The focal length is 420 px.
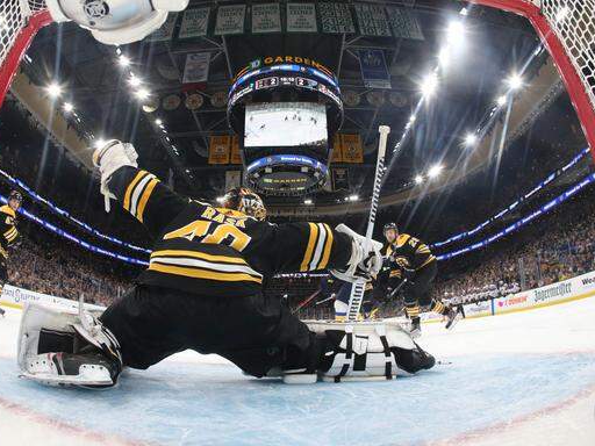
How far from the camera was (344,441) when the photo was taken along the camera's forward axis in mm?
980

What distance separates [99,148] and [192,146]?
15.0 meters

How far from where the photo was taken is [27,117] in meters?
12.1

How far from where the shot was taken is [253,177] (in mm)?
9628

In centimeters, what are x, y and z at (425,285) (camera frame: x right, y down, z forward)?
(166, 80, 541)

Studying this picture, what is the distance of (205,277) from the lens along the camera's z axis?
154 cm

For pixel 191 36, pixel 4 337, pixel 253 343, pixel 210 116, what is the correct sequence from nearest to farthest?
1. pixel 253 343
2. pixel 4 337
3. pixel 191 36
4. pixel 210 116

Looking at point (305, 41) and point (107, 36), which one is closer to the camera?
point (107, 36)

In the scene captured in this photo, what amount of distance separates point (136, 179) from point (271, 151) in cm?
723

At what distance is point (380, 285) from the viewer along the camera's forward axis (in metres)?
6.67

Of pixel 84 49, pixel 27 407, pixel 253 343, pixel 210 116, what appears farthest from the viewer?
pixel 210 116

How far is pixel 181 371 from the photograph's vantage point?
2291mm

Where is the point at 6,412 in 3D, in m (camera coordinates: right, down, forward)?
(-0.69, 0.45, 1.00)

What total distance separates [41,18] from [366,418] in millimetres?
1745

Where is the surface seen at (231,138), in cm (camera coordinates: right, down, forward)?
(-205, -263, 1308)

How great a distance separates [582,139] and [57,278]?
1531cm

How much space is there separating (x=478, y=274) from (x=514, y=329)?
42.4 ft

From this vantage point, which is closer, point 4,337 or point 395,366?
point 395,366

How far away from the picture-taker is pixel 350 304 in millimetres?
2923

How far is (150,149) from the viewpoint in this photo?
15945mm

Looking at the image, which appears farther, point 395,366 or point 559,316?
point 559,316

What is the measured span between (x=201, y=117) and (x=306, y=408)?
44.5 feet

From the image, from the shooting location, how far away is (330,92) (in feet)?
28.3
